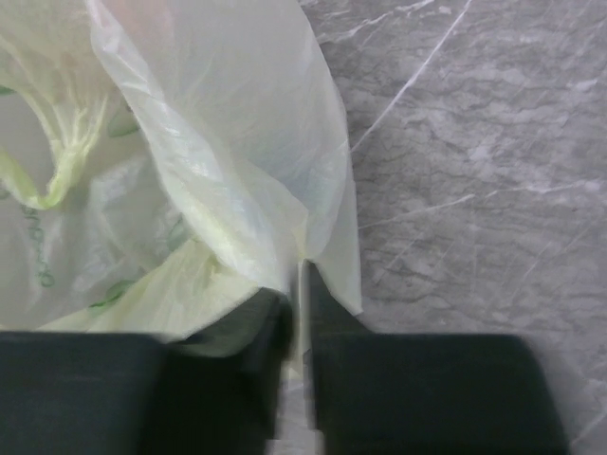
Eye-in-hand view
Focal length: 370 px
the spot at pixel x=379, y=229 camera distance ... 10.3 inches
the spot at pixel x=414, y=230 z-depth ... 10.1 inches
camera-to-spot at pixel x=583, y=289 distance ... 9.2 inches
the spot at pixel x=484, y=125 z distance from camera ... 9.9 inches
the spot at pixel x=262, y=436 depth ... 3.0 inches
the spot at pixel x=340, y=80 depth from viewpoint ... 10.9 inches
